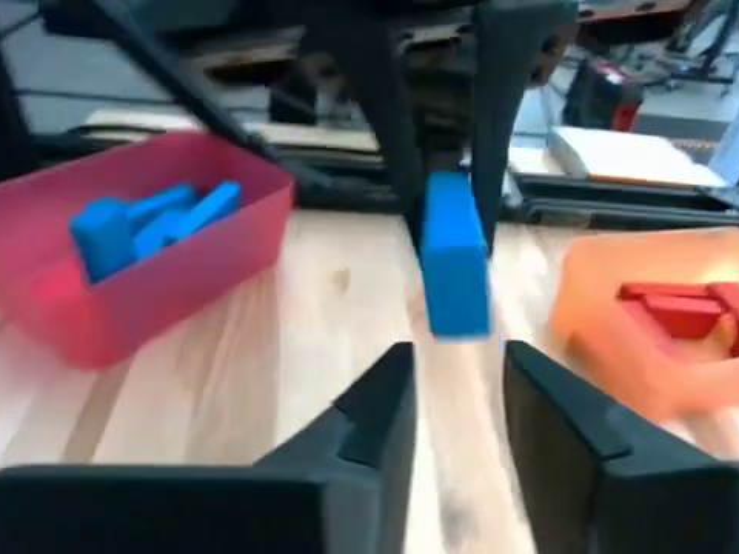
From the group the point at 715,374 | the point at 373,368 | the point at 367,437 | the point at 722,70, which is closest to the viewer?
the point at 367,437

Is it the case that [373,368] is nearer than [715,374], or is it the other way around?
[373,368]

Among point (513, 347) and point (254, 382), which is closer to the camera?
point (513, 347)

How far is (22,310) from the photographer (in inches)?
11.68

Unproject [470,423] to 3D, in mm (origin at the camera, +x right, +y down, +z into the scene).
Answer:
(63, 91, 302)

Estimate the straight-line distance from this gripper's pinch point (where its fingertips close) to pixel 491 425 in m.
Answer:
0.215

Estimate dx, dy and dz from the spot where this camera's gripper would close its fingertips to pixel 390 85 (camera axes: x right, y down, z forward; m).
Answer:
(-0.013, -0.076, 0.041)

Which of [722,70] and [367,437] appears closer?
[367,437]

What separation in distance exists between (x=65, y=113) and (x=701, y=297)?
2.645 metres

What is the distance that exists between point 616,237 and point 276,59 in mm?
316

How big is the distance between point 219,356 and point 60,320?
89 millimetres

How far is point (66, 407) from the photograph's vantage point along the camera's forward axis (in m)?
0.287

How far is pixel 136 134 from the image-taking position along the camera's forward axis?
52.4 cm

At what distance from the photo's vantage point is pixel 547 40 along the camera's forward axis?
150mm

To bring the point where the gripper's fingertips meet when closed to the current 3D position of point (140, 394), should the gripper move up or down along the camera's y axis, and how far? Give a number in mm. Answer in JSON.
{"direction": "down", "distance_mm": 49}

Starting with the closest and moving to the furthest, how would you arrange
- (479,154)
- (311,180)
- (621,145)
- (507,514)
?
(479,154) → (507,514) → (311,180) → (621,145)

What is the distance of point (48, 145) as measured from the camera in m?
0.467

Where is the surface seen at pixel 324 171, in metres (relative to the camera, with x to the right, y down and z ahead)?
(-0.043, -0.103, 0.493)

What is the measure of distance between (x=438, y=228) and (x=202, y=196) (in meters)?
0.360

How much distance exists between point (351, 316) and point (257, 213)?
0.098 meters

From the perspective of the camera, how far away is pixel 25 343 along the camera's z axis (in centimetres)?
31.8

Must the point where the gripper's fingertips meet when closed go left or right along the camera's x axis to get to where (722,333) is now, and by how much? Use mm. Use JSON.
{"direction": "right", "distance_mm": 263}

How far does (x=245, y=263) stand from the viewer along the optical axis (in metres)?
0.370

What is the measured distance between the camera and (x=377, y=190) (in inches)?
18.42

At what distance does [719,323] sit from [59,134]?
603 millimetres

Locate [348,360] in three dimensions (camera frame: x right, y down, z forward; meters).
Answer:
(-0.013, 0.056, 0.333)

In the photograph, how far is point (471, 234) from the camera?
0.113 metres
